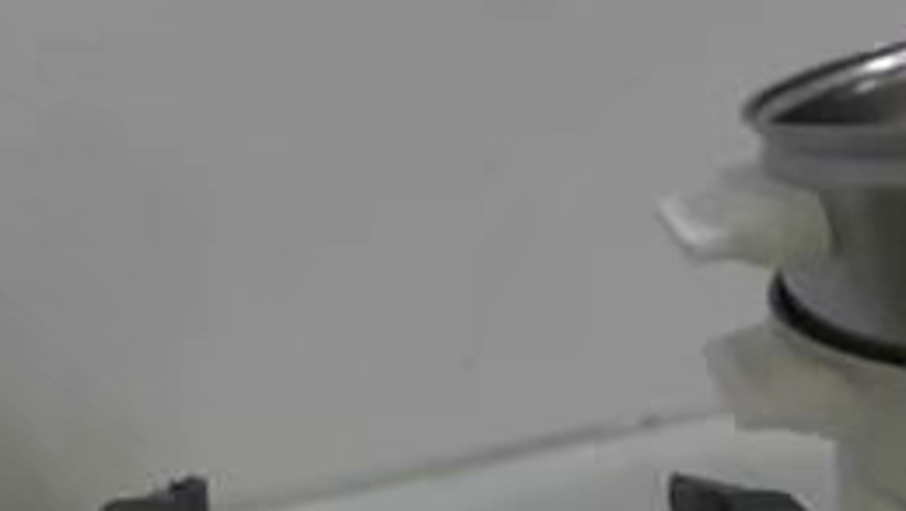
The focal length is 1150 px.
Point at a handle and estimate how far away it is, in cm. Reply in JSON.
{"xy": [746, 218], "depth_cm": 36.4}
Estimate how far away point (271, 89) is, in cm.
72.1
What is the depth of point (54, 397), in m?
0.771
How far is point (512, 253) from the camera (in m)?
0.727
